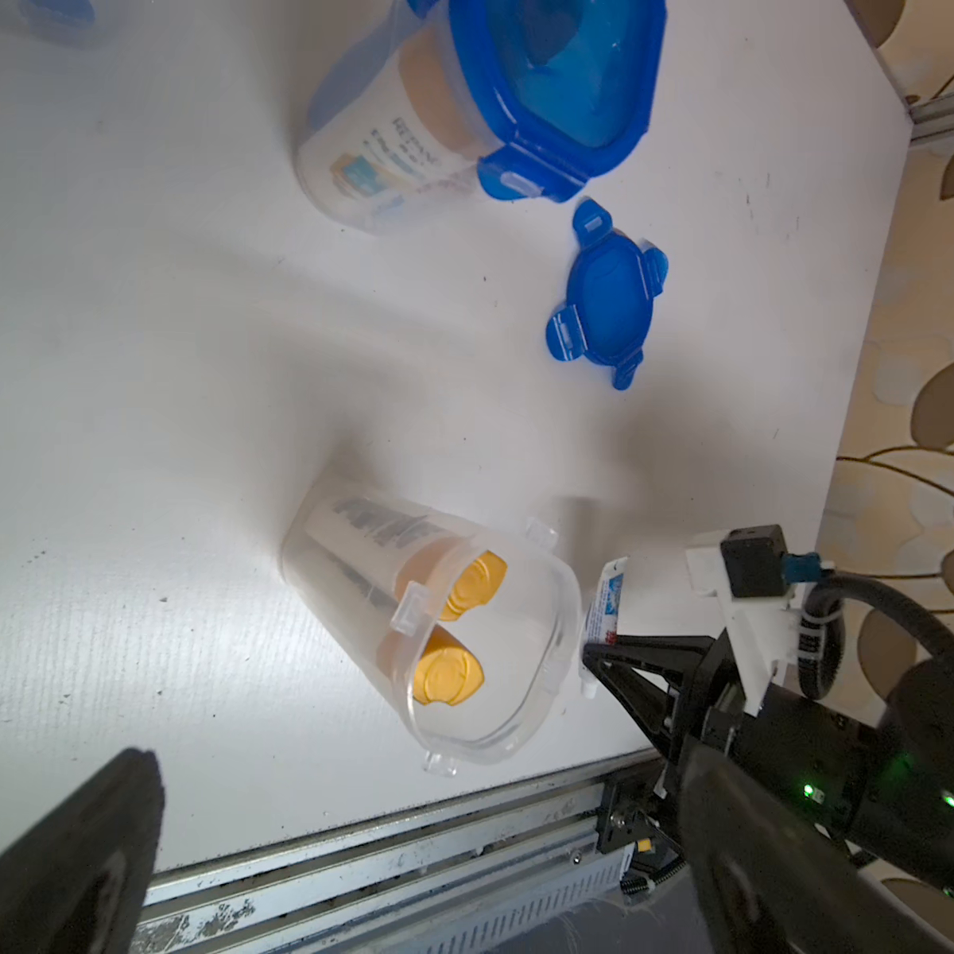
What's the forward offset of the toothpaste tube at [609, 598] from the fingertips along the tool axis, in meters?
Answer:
0.276
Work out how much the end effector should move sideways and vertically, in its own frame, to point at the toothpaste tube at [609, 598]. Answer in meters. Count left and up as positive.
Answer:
(-0.151, -0.186)
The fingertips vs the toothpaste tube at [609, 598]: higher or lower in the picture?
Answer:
lower
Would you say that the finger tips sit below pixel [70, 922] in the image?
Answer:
no
